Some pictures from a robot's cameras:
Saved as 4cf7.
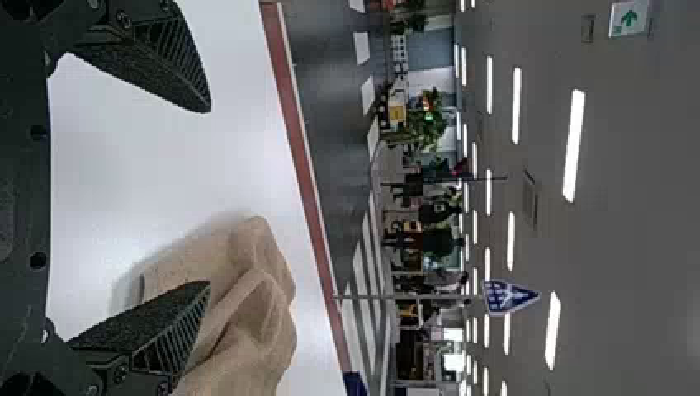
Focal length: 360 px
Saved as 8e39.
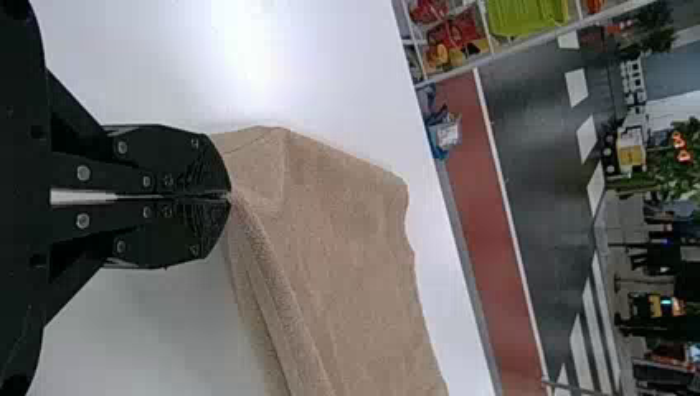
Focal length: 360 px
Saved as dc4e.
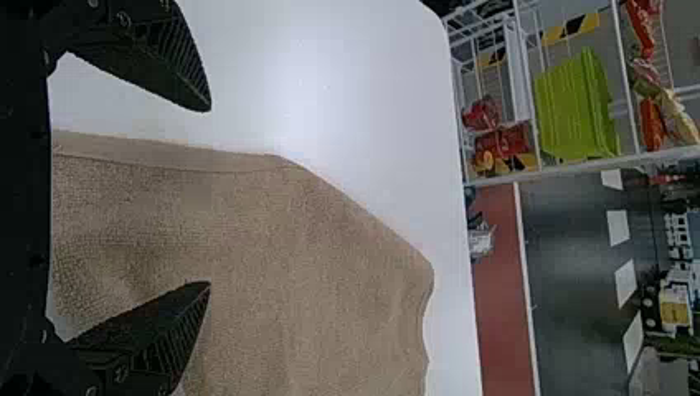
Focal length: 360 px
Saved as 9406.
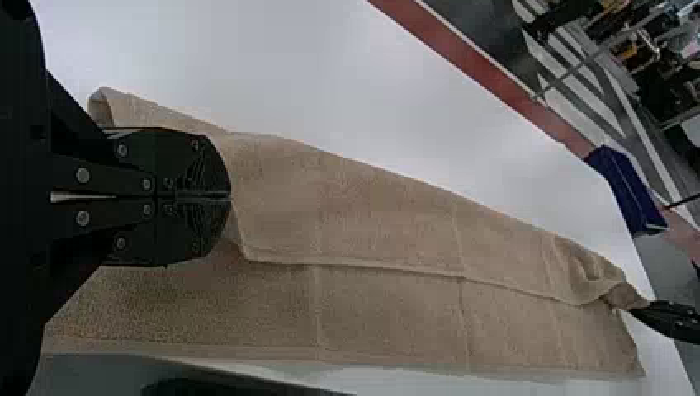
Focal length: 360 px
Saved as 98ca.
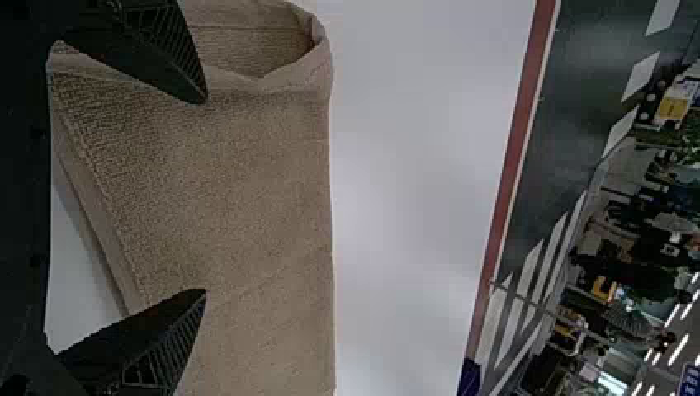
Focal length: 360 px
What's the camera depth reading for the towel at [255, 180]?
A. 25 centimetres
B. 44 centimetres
A. 25 centimetres
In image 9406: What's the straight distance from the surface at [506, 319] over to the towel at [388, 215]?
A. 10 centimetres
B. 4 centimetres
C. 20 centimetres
C. 20 centimetres
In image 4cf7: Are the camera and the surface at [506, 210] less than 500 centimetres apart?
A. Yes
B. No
B. No
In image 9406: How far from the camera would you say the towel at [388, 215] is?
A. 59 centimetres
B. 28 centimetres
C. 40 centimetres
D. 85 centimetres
C. 40 centimetres
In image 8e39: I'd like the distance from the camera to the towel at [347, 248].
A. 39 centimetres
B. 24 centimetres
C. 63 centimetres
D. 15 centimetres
A. 39 centimetres
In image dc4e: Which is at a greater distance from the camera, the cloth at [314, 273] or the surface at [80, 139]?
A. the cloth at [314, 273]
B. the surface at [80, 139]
A. the cloth at [314, 273]
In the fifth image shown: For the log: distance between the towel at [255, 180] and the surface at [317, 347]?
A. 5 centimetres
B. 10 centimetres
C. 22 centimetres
C. 22 centimetres
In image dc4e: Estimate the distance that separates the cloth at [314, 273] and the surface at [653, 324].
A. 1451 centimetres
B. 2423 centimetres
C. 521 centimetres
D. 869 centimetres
D. 869 centimetres
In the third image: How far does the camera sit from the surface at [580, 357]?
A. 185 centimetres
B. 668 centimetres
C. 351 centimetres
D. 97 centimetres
C. 351 centimetres
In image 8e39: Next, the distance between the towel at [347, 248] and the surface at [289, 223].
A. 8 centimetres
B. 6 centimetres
A. 8 centimetres
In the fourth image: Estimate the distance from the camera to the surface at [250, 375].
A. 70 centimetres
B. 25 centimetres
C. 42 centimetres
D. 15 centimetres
B. 25 centimetres
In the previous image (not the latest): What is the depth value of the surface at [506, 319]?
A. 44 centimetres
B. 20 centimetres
A. 44 centimetres
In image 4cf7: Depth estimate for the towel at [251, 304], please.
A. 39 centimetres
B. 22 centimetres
A. 39 centimetres
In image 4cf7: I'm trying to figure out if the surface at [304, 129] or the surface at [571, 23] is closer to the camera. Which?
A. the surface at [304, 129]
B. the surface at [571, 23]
A. the surface at [304, 129]
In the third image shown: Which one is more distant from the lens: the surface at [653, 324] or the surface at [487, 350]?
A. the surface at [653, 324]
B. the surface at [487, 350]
A. the surface at [653, 324]
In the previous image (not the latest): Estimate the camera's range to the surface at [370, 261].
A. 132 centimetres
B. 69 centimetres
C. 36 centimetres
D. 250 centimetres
C. 36 centimetres
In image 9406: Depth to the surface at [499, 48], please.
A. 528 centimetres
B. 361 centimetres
B. 361 centimetres
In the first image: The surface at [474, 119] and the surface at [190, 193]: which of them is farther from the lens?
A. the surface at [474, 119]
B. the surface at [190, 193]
A. the surface at [474, 119]
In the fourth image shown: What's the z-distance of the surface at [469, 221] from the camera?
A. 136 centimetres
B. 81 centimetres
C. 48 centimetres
C. 48 centimetres
